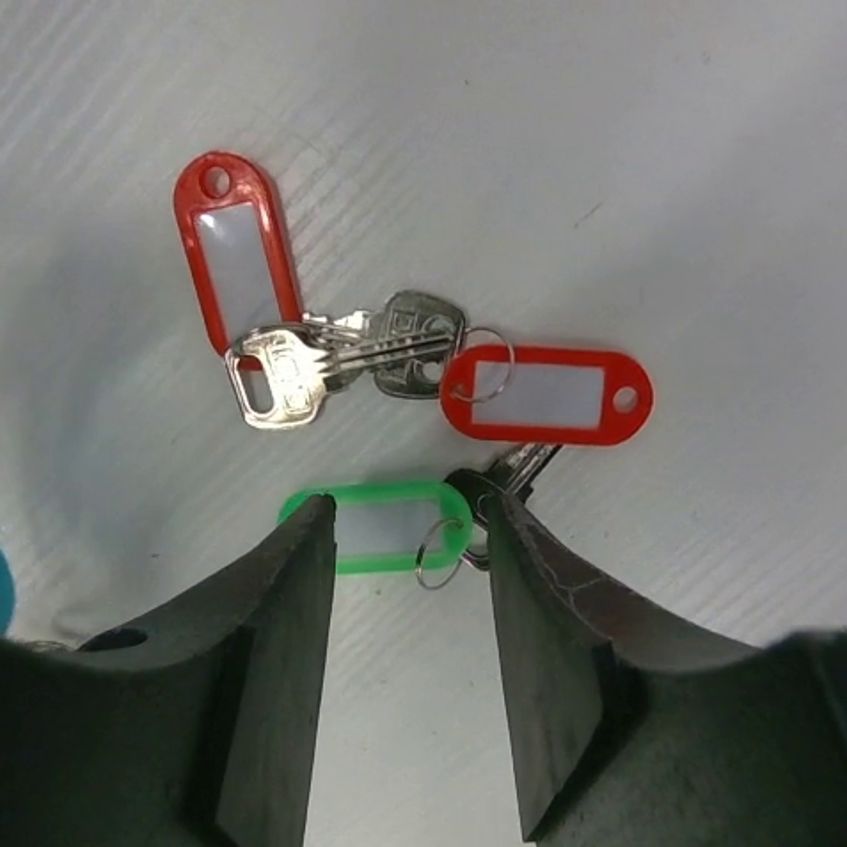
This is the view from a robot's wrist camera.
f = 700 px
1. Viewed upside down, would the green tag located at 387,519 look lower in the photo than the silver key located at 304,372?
no
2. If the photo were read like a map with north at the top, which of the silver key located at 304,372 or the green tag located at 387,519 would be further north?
the silver key
